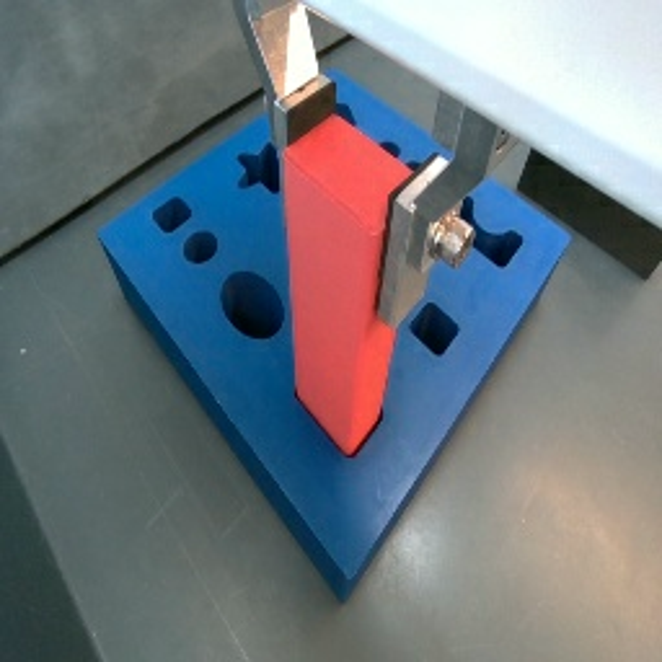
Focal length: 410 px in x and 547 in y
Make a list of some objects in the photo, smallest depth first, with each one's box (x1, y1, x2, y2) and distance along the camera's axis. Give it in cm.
1. blue shape sorter board: [101, 72, 569, 600], 28.5 cm
2. black block: [520, 153, 662, 279], 32.0 cm

